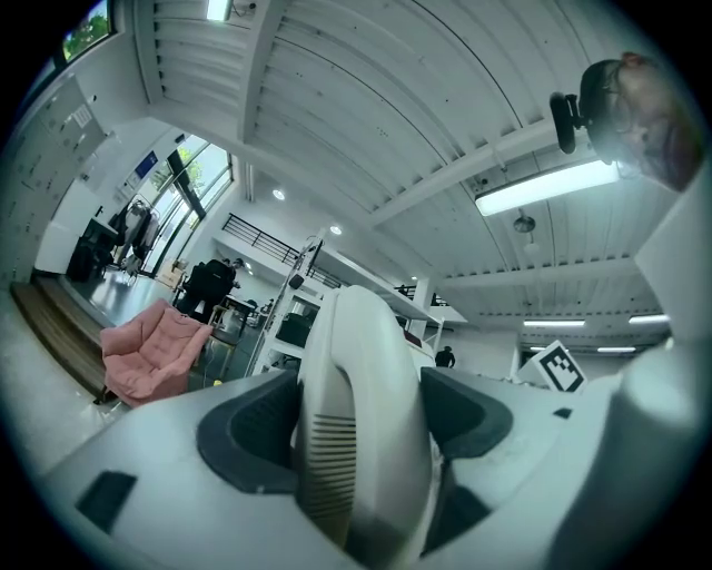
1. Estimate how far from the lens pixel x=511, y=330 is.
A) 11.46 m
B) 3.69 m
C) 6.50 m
B
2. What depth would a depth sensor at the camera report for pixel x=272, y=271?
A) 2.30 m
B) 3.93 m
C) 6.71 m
C
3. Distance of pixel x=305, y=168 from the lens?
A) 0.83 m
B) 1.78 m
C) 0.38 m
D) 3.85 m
B
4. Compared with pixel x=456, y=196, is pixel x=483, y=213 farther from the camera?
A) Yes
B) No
B
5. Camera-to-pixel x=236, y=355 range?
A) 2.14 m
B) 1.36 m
A
